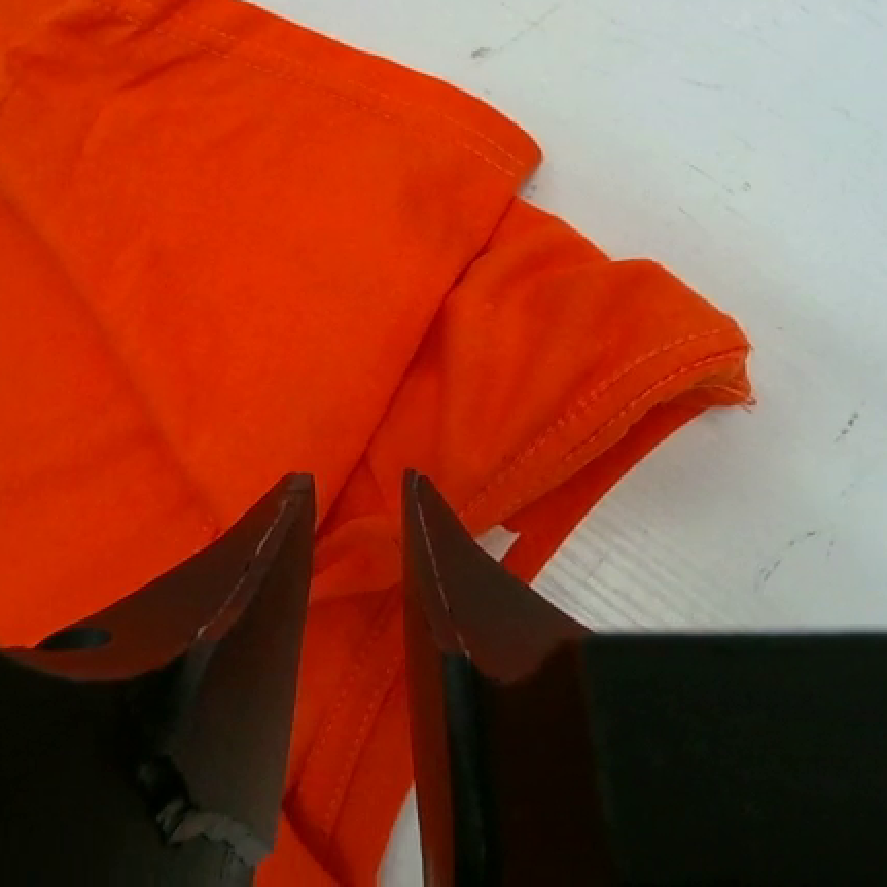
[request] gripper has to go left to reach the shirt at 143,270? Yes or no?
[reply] yes
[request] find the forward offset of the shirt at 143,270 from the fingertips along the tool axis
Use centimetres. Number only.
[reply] 9.7
